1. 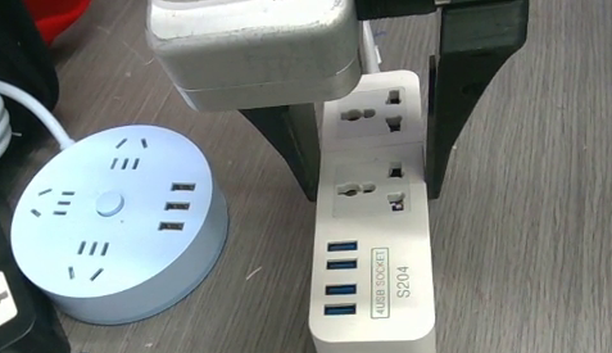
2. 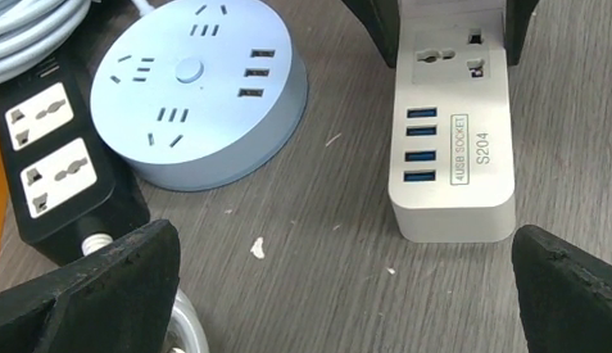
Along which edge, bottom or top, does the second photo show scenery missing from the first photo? bottom
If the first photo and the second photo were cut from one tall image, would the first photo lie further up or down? up
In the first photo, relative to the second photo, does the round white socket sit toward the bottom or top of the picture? bottom
